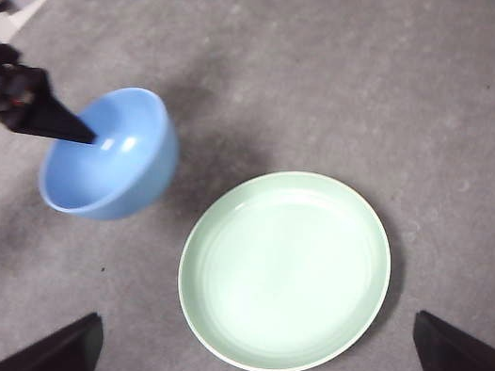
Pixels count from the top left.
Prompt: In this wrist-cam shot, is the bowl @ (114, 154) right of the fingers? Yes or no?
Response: no

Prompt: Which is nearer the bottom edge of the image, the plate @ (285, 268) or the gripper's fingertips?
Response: the gripper's fingertips

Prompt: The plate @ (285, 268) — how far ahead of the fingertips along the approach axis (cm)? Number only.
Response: 26.6

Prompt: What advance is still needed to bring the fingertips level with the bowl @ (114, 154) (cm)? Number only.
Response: 32.7

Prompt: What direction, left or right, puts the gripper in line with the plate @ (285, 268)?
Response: right

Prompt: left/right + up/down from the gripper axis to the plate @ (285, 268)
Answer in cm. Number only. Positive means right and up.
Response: 2.7, -11.9

